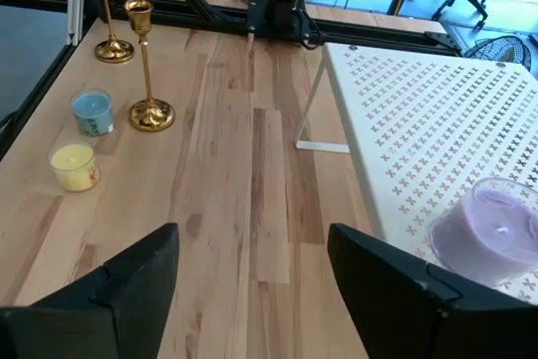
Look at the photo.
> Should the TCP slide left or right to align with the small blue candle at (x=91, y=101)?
Left
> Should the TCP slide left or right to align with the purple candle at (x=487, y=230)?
Right
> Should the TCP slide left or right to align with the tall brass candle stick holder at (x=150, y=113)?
Left
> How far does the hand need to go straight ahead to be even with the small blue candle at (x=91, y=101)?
Around 346 millimeters
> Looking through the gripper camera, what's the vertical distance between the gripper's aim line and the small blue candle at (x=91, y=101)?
Up: 3 millimeters
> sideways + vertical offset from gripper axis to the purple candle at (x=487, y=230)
Right: 130 millimeters / down: 32 millimeters
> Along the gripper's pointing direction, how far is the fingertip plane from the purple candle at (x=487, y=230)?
Around 58 millimeters
